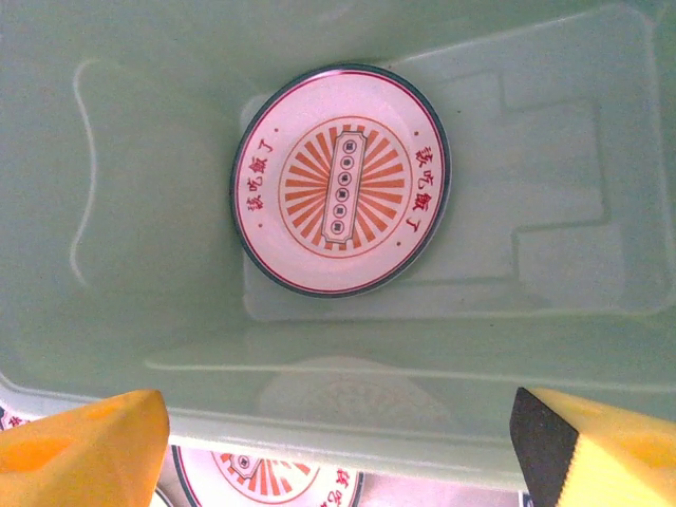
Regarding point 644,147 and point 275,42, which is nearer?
point 644,147

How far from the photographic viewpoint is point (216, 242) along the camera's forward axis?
0.33m

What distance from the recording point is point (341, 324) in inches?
12.52

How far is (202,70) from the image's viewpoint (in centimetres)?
29.9

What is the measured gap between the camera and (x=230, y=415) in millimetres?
156

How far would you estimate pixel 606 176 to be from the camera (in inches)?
10.29

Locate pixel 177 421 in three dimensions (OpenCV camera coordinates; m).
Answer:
(-0.058, 0.063, 0.155)

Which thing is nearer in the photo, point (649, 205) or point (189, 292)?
point (649, 205)

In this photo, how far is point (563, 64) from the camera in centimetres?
27.5

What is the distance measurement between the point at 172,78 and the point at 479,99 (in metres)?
0.21

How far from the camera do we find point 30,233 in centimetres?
20.9

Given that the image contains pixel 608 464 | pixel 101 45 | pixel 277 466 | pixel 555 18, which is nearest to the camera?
pixel 608 464

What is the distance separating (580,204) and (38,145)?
0.32 metres

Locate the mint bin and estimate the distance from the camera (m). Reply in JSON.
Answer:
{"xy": [158, 157], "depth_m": 0.278}

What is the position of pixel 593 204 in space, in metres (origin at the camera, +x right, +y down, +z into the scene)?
(0.166, -0.032, 0.263)

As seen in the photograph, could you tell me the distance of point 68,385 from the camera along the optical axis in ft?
0.61

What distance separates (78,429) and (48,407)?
0.428 ft

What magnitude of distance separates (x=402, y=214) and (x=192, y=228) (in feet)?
0.51
